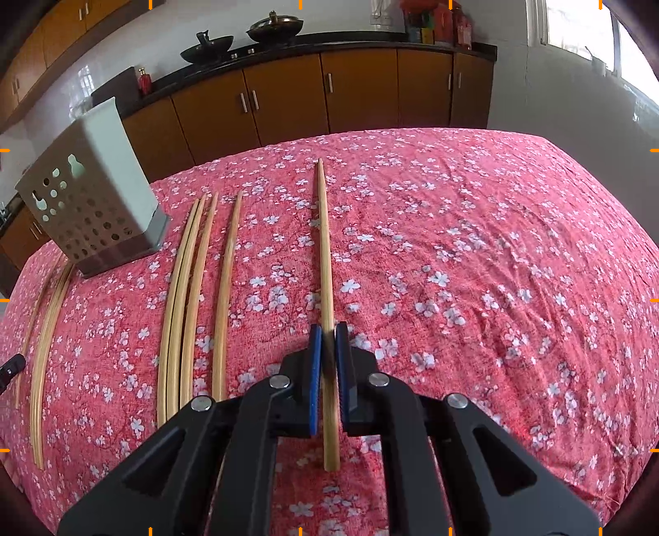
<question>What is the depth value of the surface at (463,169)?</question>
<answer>~22.8 cm</answer>
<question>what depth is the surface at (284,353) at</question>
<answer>~12.3 cm</answer>
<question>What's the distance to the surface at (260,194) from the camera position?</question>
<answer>~22.0 cm</answer>
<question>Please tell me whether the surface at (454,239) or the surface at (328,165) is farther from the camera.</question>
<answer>the surface at (328,165)</answer>
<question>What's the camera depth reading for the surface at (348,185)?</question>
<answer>~21.5 cm</answer>
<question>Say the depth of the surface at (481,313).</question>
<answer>~12.2 cm</answer>
